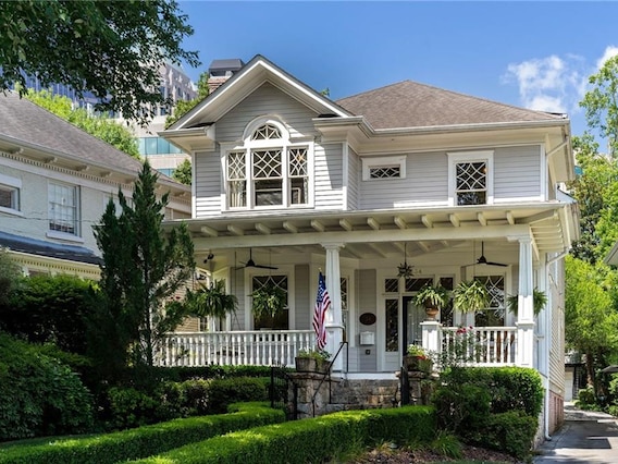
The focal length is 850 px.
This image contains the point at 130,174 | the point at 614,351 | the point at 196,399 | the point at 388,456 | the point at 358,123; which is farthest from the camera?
the point at 614,351

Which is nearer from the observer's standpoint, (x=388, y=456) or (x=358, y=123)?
(x=388, y=456)

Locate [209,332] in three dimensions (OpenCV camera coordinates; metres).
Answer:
(-2.17, 2.19, 18.50)

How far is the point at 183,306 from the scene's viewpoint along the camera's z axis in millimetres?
14425

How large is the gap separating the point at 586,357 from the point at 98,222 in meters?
29.2

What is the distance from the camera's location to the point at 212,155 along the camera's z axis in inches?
788

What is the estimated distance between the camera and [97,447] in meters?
9.28

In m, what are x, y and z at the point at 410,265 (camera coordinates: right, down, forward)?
(2.41, 0.79, 20.11)

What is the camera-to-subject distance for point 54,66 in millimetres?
14137

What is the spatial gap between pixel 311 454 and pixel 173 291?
4.57 m

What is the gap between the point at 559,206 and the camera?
16318 millimetres

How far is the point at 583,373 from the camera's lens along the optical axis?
169ft

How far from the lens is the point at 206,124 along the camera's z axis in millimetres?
19805

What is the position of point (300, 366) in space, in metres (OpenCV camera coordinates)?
(-0.15, 2.42, 15.29)

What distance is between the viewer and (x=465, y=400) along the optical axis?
14.8m

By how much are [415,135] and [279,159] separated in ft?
10.4

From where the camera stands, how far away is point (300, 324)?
2010 cm

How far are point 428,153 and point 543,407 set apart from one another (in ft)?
20.5

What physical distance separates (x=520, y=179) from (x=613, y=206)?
53.8ft

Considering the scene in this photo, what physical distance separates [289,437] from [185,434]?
1.47 meters

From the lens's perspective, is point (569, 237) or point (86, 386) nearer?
point (86, 386)

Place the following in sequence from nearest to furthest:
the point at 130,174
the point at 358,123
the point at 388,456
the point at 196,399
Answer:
the point at 388,456, the point at 196,399, the point at 358,123, the point at 130,174

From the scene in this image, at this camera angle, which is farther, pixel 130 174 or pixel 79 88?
pixel 130 174
